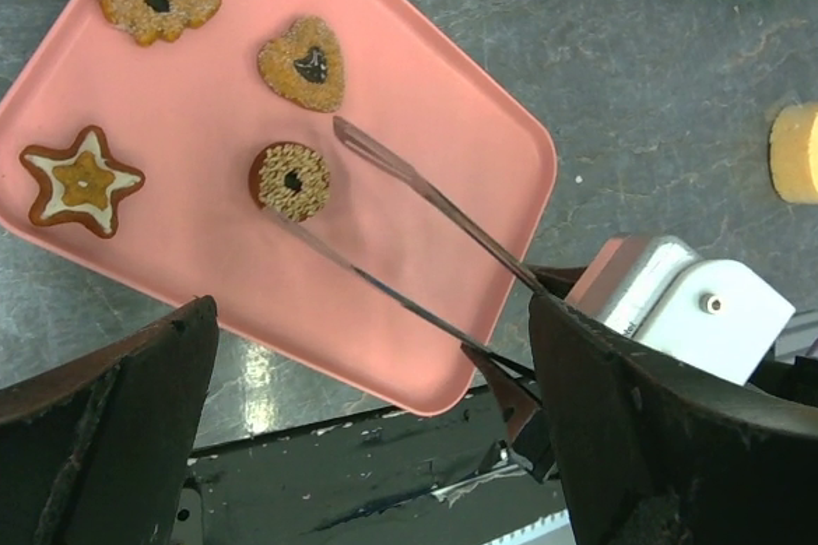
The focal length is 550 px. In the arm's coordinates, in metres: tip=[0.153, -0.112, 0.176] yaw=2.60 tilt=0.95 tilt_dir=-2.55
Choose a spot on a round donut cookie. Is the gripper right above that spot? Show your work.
Round donut cookie: at (294, 178)
Spot straight below the gripper: (217, 268)
Error right in the image: about 0.038 m
Error up in the image: about 0.048 m
Image right, in the arm's axes = (cos(yaw), sin(yaw)) = (cos(2.60), sin(2.60)) = (-0.857, 0.516)
Image up, in the arm's axes = (-sin(yaw), cos(yaw)) = (-0.516, -0.857)
Move = error right * image right + error up * image up = 0.038 * (-0.857, 0.516) + 0.048 * (-0.516, -0.857) = (-0.057, -0.022) m
New position = tip + move = (0.153, -0.112) + (-0.057, -0.022) = (0.096, -0.134) m
Distance to move = sqrt((-0.057)^2 + (-0.022)^2) = 0.061 m
Lined up (within 0.02 m)? 0.061 >= 0.02, so no
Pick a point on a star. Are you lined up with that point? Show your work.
Star: at (81, 178)
Spot straight below the gripper: (217, 268)
Error right in the image: about -0.064 m
Error up in the image: about 0.046 m
Image right, in the arm's axes = (cos(yaw), sin(yaw)) = (cos(2.60), sin(2.60)) = (-0.857, 0.516)
Image up, in the arm's axes = (-sin(yaw), cos(yaw)) = (-0.516, -0.857)
Move = error right * image right + error up * image up = -0.064 * (-0.857, 0.516) + 0.046 * (-0.516, -0.857) = (0.031, -0.072) m
New position = tip + move = (0.153, -0.112) + (0.031, -0.072) = (0.184, -0.184) m
Distance to move = sqrt(0.031^2 + (-0.072)^2) = 0.078 m
Lined up (within 0.02 m)? 0.078 >= 0.02, so no
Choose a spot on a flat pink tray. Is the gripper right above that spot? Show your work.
Flat pink tray: at (399, 71)
Spot straight below the gripper: (217, 268)
Error right in the image: about 0.115 m
Error up in the image: about 0.119 m
Image right, in the arm's axes = (cos(yaw), sin(yaw)) = (cos(2.60), sin(2.60)) = (-0.857, 0.516)
Image up, in the arm's axes = (-sin(yaw), cos(yaw)) = (-0.516, -0.857)
Move = error right * image right + error up * image up = 0.115 * (-0.857, 0.516) + 0.119 * (-0.516, -0.857) = (-0.160, -0.043) m
New position = tip + move = (0.153, -0.112) + (-0.160, -0.043) = (-0.007, -0.155) m
Distance to move = sqrt((-0.160)^2 + (-0.043)^2) = 0.166 m
Lined up (within 0.02 m)? 0.166 >= 0.02, so no
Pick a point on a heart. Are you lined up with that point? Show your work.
Heart: at (302, 60)
Spot straight below the gripper: (217, 268)
Error right in the image: about 0.045 m
Error up in the image: about 0.113 m
Image right, in the arm's axes = (cos(yaw), sin(yaw)) = (cos(2.60), sin(2.60)) = (-0.857, 0.516)
Image up, in the arm's axes = (-sin(yaw), cos(yaw)) = (-0.516, -0.857)
Move = error right * image right + error up * image up = 0.045 * (-0.857, 0.516) + 0.113 * (-0.516, -0.857) = (-0.097, -0.074) m
New position = tip + move = (0.153, -0.112) + (-0.097, -0.074) = (0.056, -0.186) m
Distance to move = sqrt((-0.097)^2 + (-0.074)^2) = 0.122 m
Lined up (within 0.02 m)? 0.122 >= 0.02, so no
